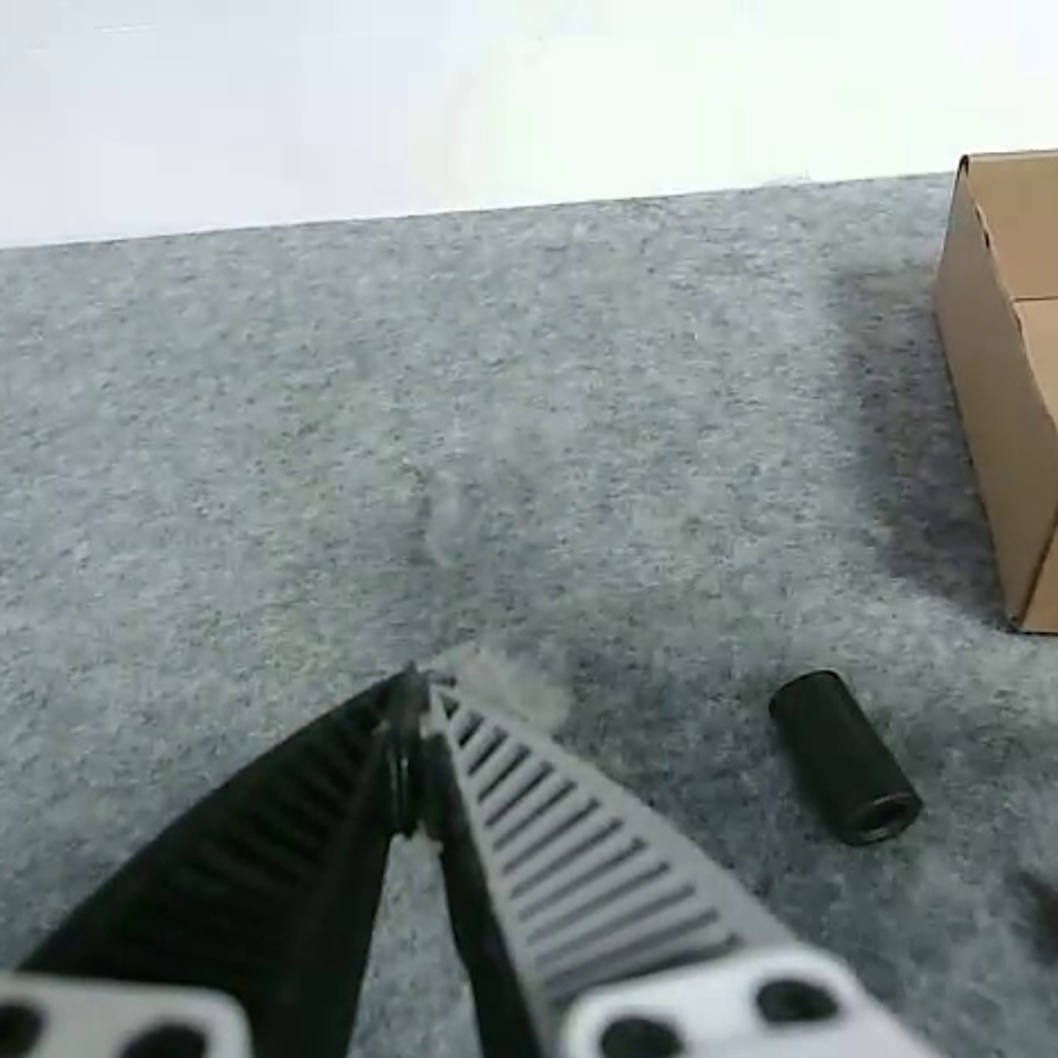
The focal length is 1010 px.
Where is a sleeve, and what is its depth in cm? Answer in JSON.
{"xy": [846, 760], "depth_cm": 20.4}
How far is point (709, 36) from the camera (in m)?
0.383
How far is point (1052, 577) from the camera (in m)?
0.221
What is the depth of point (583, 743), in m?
0.232
